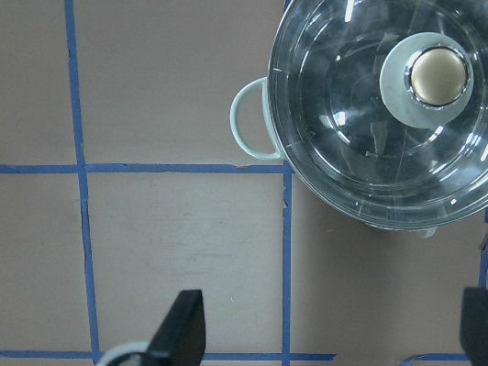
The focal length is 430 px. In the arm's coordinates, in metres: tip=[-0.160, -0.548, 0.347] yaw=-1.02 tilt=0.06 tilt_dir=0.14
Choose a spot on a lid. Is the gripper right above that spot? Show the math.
Lid: at (415, 91)
Where the gripper would land: (310, 185)
Gap right in the image ≈ 0.070 m
Gap up in the image ≈ 0.089 m
Image right, in the arm's axes = (cos(yaw), sin(yaw)) = (cos(-1.02), sin(-1.02)) = (0.523, -0.852)
Image up, in the arm's axes = (-sin(yaw), cos(yaw)) = (0.852, 0.523)
Move = gap right × image right + gap up × image up = 0.070 × (0.523, -0.852) + 0.089 × (0.852, 0.523) = (0.112, -0.013) m
Goal = tip + move = (-0.160, -0.548) + (0.112, -0.013) = (-0.048, -0.561) m
Length of the move = √(0.112² + (-0.013)²) = 0.113 m
Lined up (within 0.02 m)? 0.113 ≥ 0.02, so no
